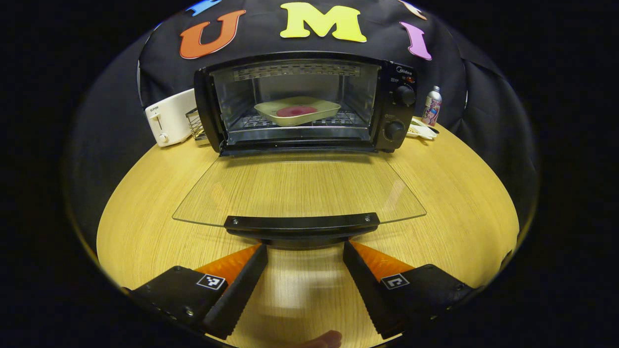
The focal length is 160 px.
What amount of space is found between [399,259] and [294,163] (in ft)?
0.722

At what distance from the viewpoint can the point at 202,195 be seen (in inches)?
7.80

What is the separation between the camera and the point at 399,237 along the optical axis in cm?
14.8

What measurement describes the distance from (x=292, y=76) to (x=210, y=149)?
0.296 meters

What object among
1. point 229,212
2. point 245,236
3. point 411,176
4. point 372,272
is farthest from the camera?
point 411,176

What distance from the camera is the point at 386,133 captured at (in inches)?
9.19

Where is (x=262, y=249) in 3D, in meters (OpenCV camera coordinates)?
(-0.042, 0.078, 0.124)

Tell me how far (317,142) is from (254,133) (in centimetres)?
10.7

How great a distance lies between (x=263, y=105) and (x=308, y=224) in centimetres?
30.4

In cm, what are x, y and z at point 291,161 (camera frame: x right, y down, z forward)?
(-3.0, -2.3, 26.3)

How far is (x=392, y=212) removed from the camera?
179 millimetres

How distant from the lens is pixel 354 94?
303 mm

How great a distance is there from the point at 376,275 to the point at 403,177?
20.5cm

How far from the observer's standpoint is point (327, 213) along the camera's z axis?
18.1 cm

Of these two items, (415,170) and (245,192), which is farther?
(415,170)

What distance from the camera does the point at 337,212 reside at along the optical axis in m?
0.182

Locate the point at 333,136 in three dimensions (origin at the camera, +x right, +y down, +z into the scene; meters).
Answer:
(0.040, -0.071, 0.258)

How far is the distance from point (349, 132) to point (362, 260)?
0.219 m

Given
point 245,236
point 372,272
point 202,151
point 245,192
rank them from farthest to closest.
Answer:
1. point 202,151
2. point 245,192
3. point 245,236
4. point 372,272

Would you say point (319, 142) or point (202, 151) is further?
point (202, 151)

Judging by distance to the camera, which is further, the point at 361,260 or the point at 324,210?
the point at 324,210

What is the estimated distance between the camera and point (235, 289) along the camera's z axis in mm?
62

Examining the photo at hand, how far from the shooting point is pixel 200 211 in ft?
0.578
